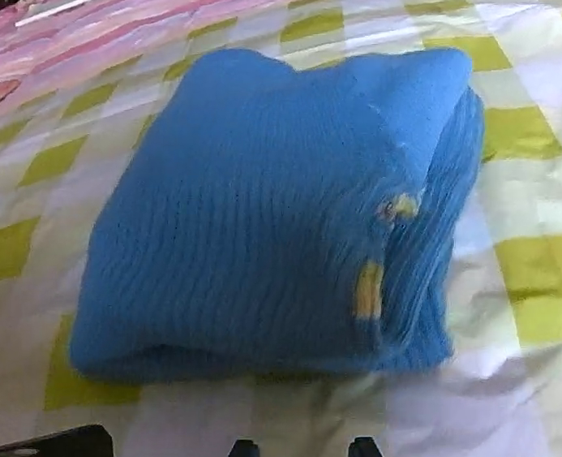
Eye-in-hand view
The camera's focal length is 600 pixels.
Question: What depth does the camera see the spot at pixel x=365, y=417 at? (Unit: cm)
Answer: 21.6

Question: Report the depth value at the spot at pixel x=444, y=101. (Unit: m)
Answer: 0.285

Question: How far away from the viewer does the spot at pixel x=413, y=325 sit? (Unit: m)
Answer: 0.221

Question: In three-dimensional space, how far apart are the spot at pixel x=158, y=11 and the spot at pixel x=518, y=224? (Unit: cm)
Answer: 69.2

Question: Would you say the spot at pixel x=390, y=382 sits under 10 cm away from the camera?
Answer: nope

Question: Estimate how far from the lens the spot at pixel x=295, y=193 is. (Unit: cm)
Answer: 24.4

